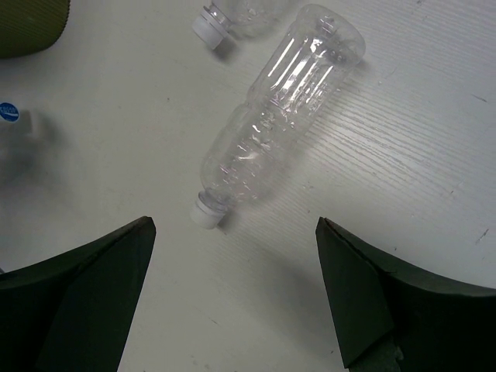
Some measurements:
Prompt: Sweeping your gaze from the left side of the picture, which of the cap at <207, 27> or the white-capped bottle at <321, 48> would you notice earlier? Return JSON.
Response: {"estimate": "the cap"}

Prompt: To start with the rightmost of the two items in the image, which should the arm pick up, the white-capped bottle at <321, 48> or the cap at <207, 27>? Return JSON.
Response: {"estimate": "the white-capped bottle"}

